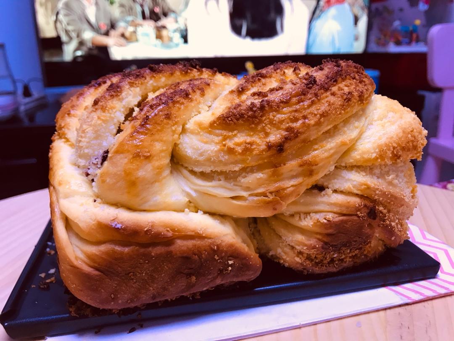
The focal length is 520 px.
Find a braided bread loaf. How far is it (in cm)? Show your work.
Pixel: (226, 177)
Edge pixels: (52, 202), (420, 150)
Apparent size = √((420 − 52)² + (202 − 150)²) = 372 px
True size ≈ 19.5 cm
Depth = focal length × true size / apparent size = 520 × 19.5 / 372 = 27.3 cm
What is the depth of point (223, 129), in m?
0.265
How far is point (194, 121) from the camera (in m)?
0.273
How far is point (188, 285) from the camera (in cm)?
27.4
